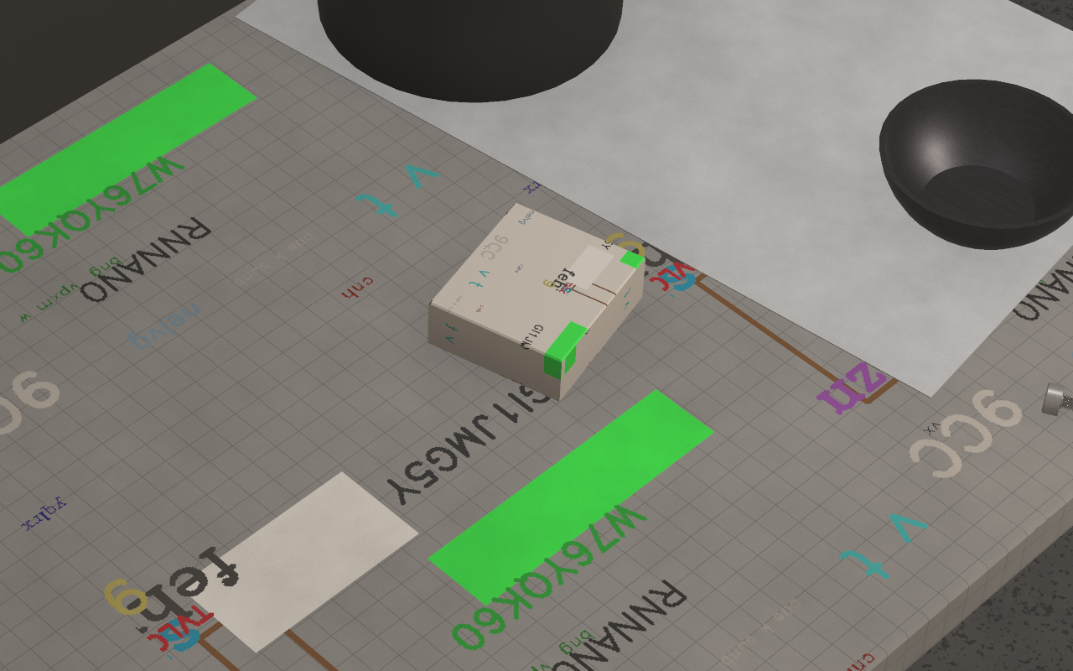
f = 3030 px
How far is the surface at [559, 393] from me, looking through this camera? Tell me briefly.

The scene depth at the surface at [559, 393] is 1.44 m.

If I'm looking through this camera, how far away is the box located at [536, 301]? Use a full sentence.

The camera sees the box located at [536, 301] at a depth of 1.45 m.

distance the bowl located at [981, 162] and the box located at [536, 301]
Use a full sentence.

Taking depth into account, the bowl located at [981, 162] and the box located at [536, 301] are 0.26 m apart.

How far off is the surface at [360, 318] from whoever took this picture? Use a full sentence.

The distance from the camera to the surface at [360, 318] is 1.47 m.

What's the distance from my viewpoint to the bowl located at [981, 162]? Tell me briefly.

The depth of the bowl located at [981, 162] is 1.56 m.

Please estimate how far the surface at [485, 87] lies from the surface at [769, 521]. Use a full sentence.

The straight-line distance between the surface at [485, 87] and the surface at [769, 521] is 0.31 m.

